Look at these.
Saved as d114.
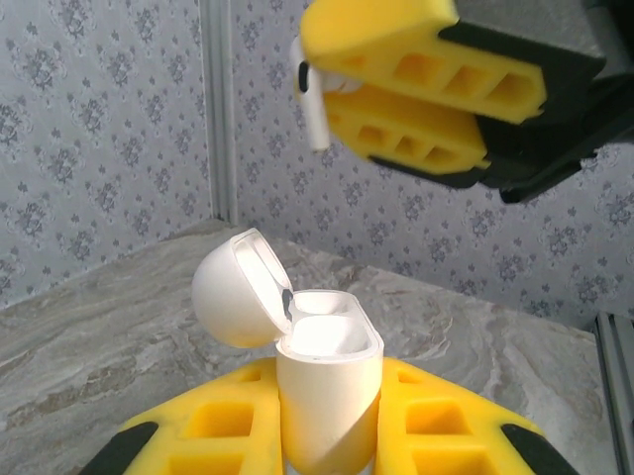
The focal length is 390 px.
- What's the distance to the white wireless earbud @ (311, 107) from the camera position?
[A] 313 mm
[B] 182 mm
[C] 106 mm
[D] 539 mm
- C
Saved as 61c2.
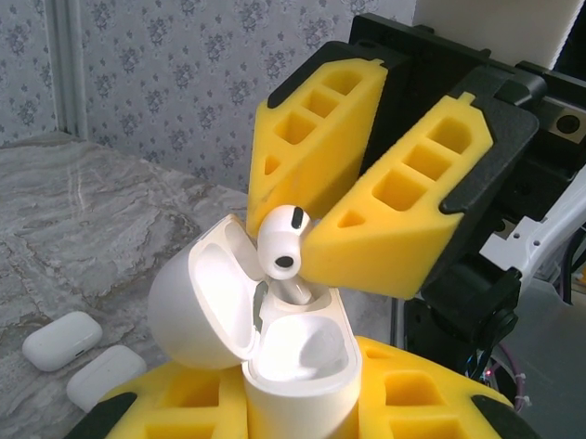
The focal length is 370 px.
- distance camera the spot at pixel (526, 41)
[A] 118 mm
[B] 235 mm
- A
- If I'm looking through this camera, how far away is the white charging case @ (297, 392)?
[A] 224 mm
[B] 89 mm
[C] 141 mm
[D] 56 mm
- D
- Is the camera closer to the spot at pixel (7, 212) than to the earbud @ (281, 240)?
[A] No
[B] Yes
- A
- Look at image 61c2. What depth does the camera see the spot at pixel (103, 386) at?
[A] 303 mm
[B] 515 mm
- A
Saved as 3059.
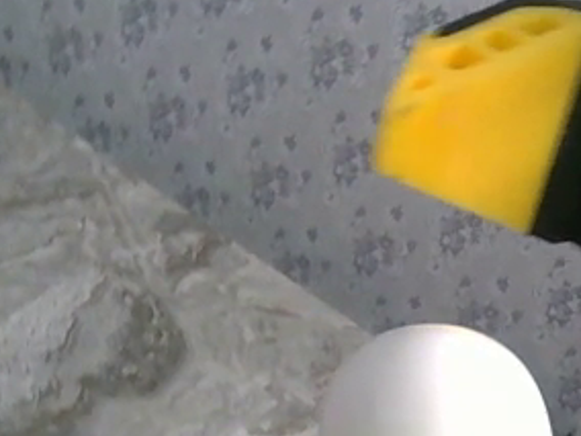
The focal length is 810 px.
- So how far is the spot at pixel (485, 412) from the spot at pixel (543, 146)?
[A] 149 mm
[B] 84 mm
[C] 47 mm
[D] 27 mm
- A
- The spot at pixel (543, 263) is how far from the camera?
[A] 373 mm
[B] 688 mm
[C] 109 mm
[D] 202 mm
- B
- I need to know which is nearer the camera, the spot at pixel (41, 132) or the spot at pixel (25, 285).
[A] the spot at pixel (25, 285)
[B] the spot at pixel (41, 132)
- A
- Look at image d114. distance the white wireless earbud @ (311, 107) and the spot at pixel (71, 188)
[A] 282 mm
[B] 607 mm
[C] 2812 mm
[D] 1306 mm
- B
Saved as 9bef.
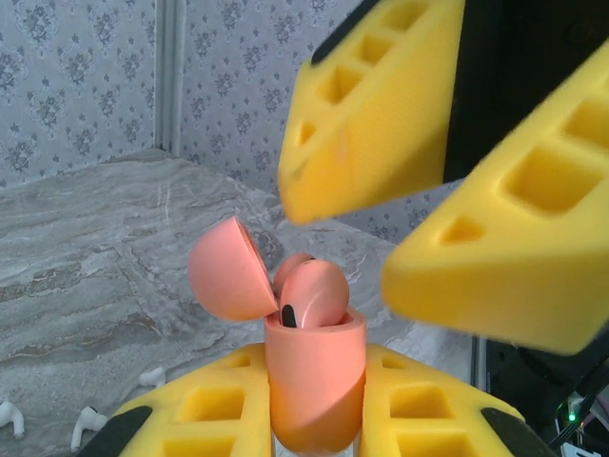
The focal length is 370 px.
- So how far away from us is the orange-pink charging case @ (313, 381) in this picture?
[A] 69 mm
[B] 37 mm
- A
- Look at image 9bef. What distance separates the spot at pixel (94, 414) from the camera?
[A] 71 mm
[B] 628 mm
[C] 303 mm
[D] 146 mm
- C
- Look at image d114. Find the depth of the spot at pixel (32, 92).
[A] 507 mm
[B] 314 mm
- A
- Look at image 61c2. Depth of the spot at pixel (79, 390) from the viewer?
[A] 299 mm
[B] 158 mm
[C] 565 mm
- A
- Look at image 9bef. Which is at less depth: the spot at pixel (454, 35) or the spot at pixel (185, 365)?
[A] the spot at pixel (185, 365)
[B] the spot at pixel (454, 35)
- B
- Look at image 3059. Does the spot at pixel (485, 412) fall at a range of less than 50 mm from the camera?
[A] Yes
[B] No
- B
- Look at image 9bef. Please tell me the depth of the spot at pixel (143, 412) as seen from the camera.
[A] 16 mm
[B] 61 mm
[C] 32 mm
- B
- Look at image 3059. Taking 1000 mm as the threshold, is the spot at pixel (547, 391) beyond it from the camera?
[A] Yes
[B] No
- B
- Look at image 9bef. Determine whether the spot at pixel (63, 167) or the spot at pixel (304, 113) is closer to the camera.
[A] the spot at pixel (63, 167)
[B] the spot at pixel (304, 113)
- B
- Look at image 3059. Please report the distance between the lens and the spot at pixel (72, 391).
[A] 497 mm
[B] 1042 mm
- A
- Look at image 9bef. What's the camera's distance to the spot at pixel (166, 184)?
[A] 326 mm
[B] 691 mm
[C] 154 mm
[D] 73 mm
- B
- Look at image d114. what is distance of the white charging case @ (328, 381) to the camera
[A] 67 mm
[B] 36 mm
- A
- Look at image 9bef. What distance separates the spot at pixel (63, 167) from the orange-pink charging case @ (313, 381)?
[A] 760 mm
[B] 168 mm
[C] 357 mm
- A
